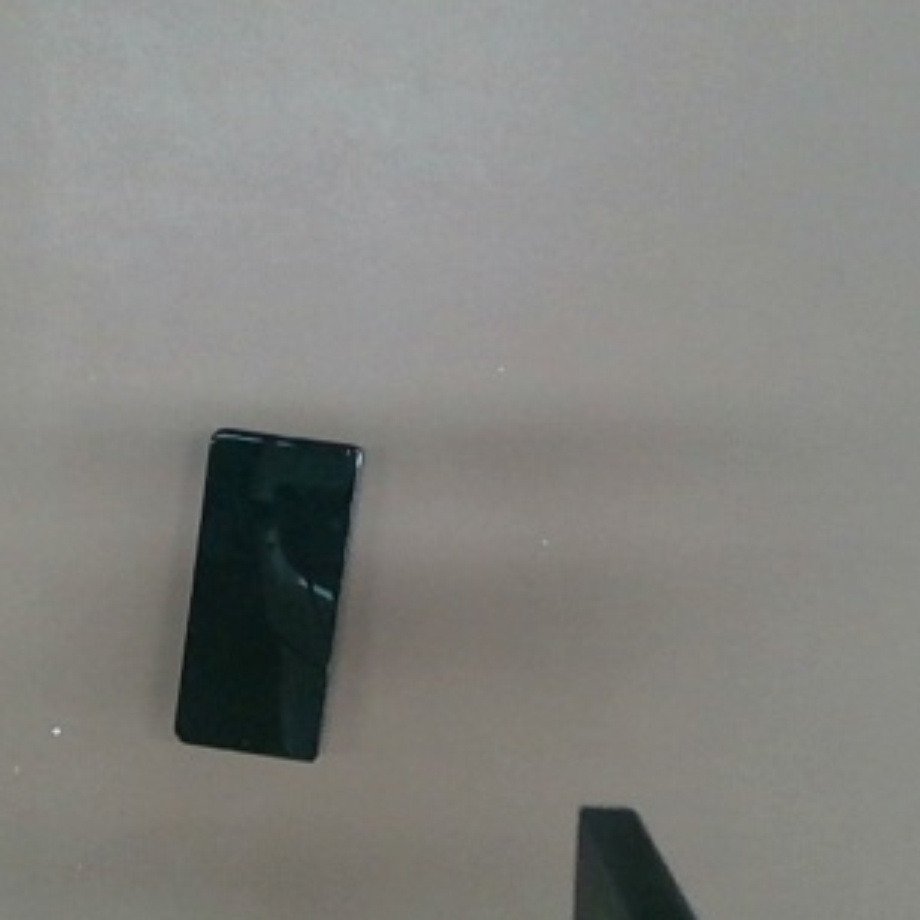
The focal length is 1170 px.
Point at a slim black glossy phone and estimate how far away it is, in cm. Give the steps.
Pixel: (276, 517)
Edges: (247, 750), (287, 439)
Size in pixels = √((287 − 247)² + (750 − 439)²) = 314 px
True size ≈ 15.5 cm
Depth = focal length × true size / size in pixels = 1170 × 15.5 / 314 = 57.8 cm
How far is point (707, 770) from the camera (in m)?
0.58
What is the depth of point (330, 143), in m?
0.54
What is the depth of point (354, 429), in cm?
55.8
